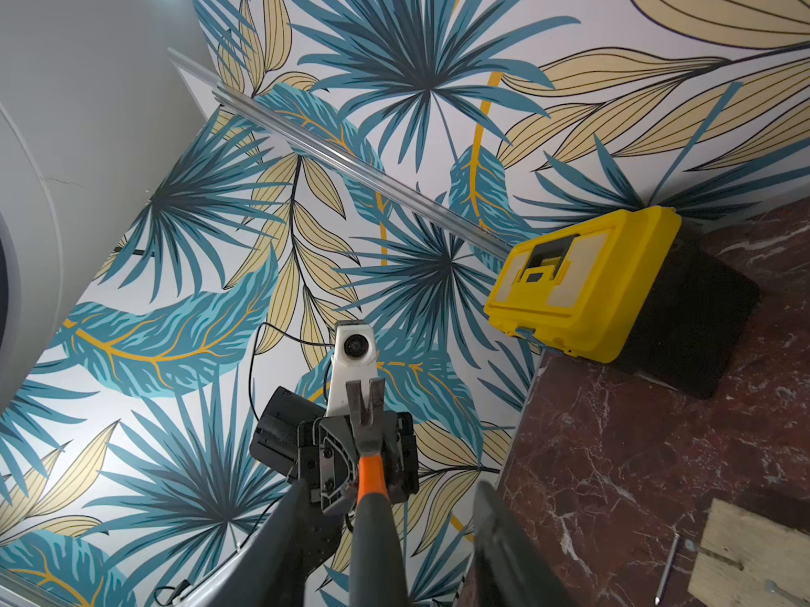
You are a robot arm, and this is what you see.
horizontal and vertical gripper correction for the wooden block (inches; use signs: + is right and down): 10.6, 9.3
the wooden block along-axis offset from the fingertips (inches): 3.9
